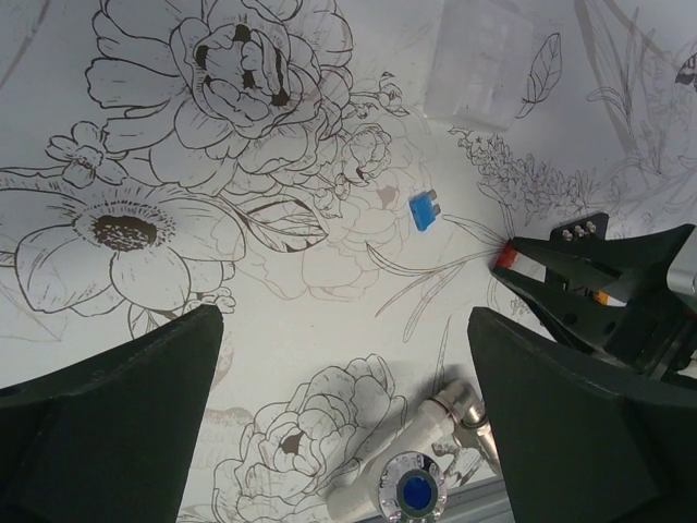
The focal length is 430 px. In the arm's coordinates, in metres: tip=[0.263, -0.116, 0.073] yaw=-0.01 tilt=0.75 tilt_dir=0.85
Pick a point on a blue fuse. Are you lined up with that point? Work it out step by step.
Blue fuse: pixel (425, 213)
Going straight down, the gripper lands at: (261, 259)
Gap right in the image ~ 0.098 m
Gap up in the image ~ 0.012 m
Image right, in the arm's axes = (cos(yaw), sin(yaw)) = (cos(-0.01), sin(-0.01)) = (1.000, -0.010)
Image up, in the arm's axes = (-sin(yaw), cos(yaw)) = (0.010, 1.000)
Move = gap right * image right + gap up * image up = 0.098 * (1.000, -0.010) + 0.012 * (0.010, 1.000) = (0.098, 0.011) m
Goal = tip + move = (0.263, -0.116) + (0.098, 0.011) = (0.361, -0.105) m
Distance to move = sqrt(0.098**2 + 0.011**2) = 0.099 m
Lined up (within 0.02 m)? 0.099 >= 0.02, so no
